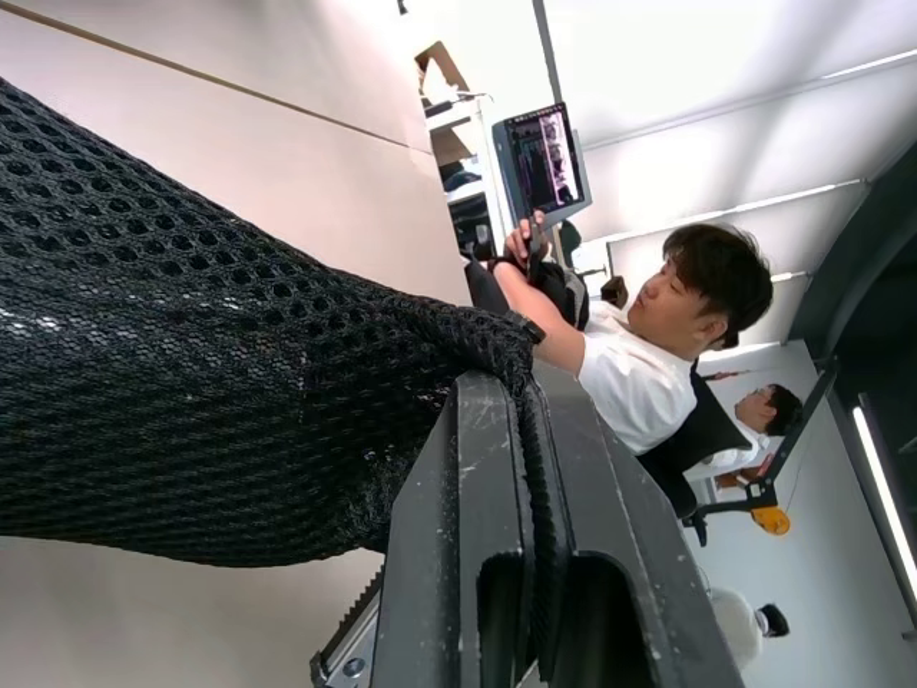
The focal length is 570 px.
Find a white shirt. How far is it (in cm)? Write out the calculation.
Location: (638, 386)
Opposite edges: (585, 350), (681, 423)
Size in pixels = sqrt((681 - 585)^2 + (423 - 350)^2) = 121 px
Real size ≈ 20.8 cm
Distance = focal length * real size / size in pixels = 570 * 20.8 / 121 = 98.0 cm
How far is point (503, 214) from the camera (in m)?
1.342
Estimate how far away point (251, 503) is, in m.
0.098
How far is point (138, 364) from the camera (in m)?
0.085
